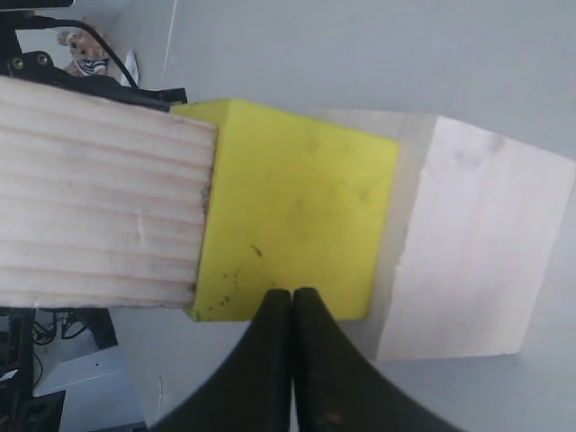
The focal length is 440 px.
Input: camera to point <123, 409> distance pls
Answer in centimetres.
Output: 127 centimeters
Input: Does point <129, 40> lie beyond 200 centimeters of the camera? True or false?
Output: false
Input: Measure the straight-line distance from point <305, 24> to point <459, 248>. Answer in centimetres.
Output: 28 centimeters
